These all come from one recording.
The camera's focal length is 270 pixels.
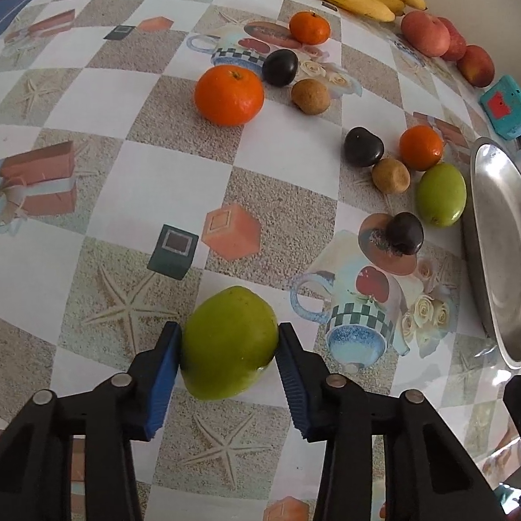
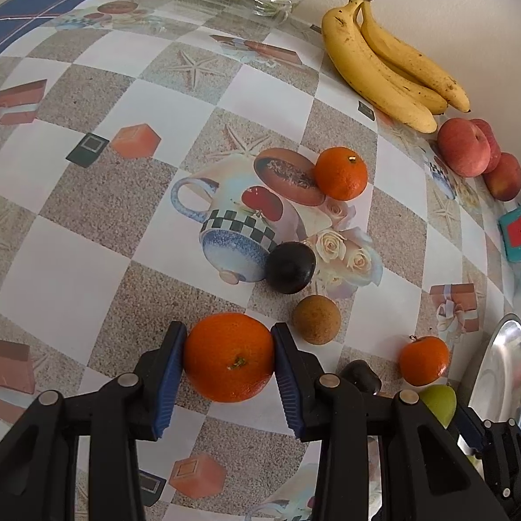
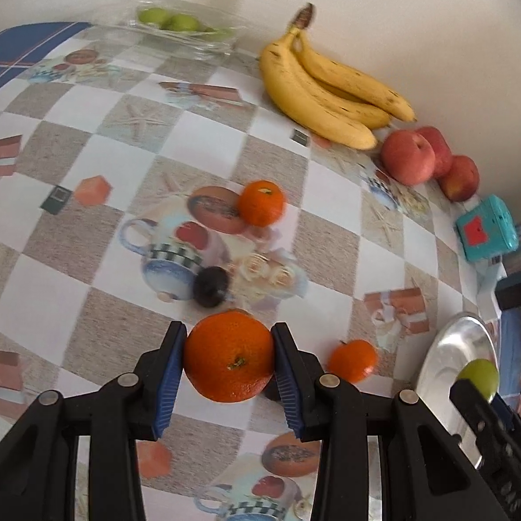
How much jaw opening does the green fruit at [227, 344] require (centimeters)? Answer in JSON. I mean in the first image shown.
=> {"result_cm": 3.8}
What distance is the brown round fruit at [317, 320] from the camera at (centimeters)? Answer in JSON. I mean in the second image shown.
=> {"result_cm": 12.6}
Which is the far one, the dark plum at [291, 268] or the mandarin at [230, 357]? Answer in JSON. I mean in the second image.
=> {"result": "dark plum"}
